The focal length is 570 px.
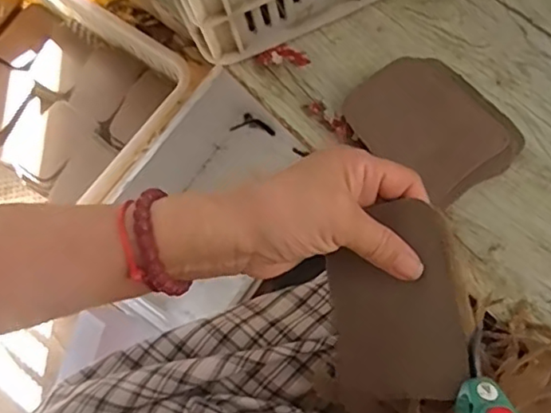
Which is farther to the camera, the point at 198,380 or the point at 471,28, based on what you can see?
the point at 471,28

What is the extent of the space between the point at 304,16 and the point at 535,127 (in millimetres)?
214

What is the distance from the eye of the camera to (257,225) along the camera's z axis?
29.5cm

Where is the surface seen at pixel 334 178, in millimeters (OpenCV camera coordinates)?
(33, -15, 312)

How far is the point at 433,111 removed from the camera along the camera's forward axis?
1.377ft

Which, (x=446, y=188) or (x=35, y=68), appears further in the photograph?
(x=35, y=68)

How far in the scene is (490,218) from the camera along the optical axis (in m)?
0.42

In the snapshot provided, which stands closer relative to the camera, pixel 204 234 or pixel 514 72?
pixel 204 234

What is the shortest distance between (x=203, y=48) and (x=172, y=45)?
30.45 inches

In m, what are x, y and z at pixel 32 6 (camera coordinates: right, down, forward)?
(-0.467, -0.387, 1.179)

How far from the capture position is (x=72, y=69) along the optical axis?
1.07 m

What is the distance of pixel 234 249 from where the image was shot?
11.92 inches

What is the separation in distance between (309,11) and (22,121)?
78.2cm

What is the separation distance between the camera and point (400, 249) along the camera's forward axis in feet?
1.01

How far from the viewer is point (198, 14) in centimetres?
43.7

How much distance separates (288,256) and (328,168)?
0.05 meters

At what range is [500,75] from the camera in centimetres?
46.4

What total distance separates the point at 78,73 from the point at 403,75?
78.1cm

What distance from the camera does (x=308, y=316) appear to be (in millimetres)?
424

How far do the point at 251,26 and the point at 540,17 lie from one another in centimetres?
24.9

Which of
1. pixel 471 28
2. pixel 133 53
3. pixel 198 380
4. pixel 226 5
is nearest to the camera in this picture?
pixel 198 380

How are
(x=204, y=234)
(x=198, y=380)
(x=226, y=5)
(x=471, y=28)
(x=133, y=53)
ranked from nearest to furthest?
(x=204, y=234) < (x=198, y=380) < (x=226, y=5) < (x=471, y=28) < (x=133, y=53)

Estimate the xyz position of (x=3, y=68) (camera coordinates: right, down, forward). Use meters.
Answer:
(-0.505, -0.257, 1.142)
